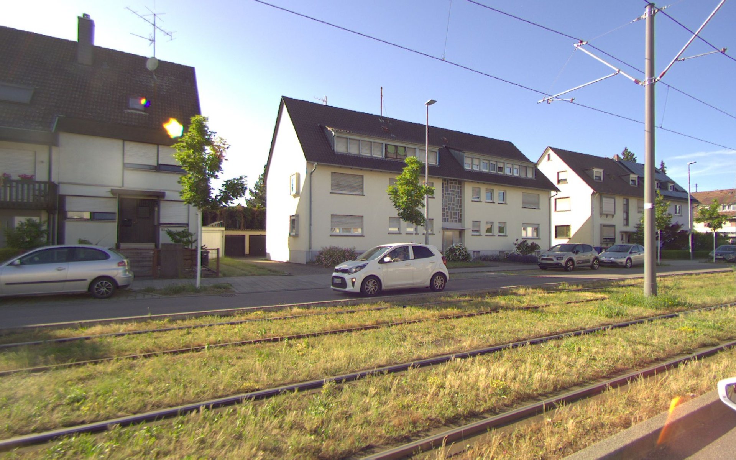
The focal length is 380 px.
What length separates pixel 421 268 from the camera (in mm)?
11318

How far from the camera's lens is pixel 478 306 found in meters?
8.34

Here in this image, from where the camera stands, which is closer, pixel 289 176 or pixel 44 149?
pixel 44 149

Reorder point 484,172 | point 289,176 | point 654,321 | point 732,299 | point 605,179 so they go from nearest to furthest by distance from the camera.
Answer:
point 654,321
point 732,299
point 289,176
point 484,172
point 605,179

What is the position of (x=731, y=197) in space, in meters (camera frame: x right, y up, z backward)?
(67.49, 6.35, -70.68)

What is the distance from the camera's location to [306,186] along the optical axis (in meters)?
23.4

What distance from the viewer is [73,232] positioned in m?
17.6

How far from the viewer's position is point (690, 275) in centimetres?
1541

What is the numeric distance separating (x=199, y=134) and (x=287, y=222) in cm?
1447

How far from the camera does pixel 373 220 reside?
2588cm

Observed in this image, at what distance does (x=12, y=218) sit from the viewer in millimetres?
16660

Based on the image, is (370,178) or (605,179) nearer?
(370,178)

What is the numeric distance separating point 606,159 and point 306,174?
1621 inches

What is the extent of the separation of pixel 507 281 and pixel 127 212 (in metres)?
18.0

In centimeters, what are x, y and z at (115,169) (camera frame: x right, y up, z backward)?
(-1251, 299, -1848)

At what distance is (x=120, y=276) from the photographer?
10.6 metres

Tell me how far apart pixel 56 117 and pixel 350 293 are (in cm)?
1644

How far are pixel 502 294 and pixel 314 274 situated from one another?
9.07 meters

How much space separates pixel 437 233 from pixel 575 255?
1004 centimetres

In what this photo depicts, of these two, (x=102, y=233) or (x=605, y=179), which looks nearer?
(x=102, y=233)

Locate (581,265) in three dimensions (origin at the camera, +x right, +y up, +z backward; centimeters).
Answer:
(1244, -188, -2231)

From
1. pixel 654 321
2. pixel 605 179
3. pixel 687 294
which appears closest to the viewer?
pixel 654 321

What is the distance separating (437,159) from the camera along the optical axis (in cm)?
2961
